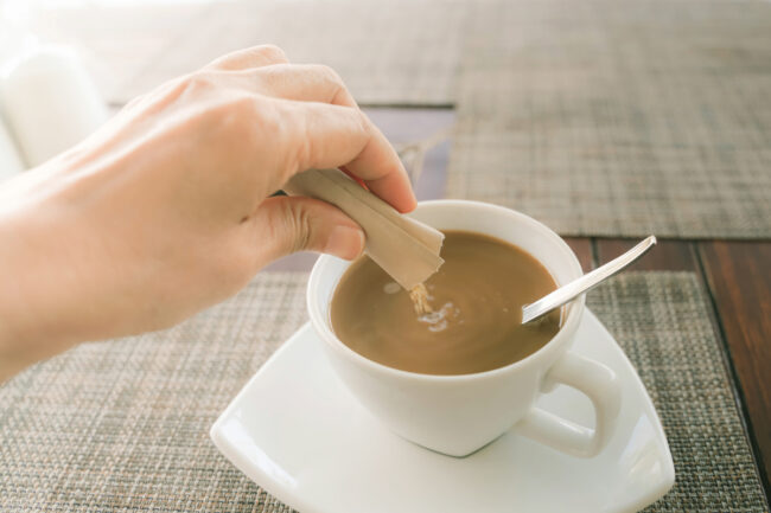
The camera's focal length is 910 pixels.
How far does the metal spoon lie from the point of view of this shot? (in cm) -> About 30.6 centimetres
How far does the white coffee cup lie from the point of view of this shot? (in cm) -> About 28.9 centimetres
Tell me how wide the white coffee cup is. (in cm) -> About 8.3 centimetres
